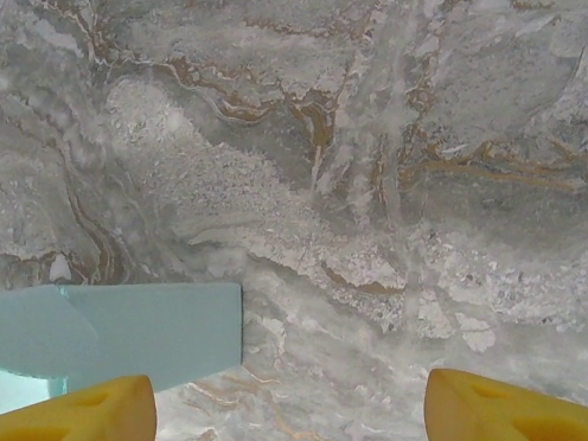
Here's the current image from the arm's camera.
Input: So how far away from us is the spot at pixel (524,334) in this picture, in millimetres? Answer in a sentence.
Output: The range from the camera to the spot at pixel (524,334) is 177 mm.
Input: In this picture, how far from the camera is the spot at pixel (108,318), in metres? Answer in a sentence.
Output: The range from the camera to the spot at pixel (108,318) is 0.160 m.
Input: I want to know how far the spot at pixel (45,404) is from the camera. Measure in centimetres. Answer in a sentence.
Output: In this image, the depth of the spot at pixel (45,404) is roughly 7.8 cm.
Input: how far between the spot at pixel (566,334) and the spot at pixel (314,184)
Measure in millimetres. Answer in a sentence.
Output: The real-world distance between the spot at pixel (566,334) and the spot at pixel (314,184) is approximately 121 mm.
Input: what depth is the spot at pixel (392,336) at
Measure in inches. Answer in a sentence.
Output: The spot at pixel (392,336) is at a depth of 7.8 in.
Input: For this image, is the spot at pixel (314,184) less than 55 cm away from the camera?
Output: yes
